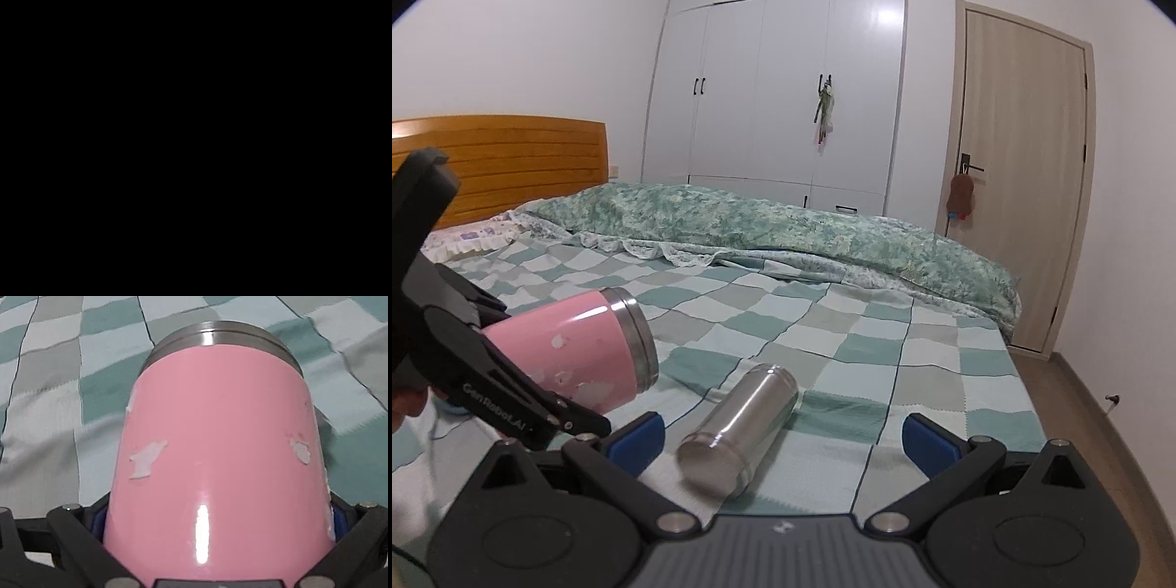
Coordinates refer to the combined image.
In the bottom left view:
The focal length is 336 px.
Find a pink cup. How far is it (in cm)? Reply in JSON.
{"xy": [218, 448], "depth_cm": 9.4}
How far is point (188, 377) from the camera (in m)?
0.11
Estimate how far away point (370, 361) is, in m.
0.36
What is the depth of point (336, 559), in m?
0.07
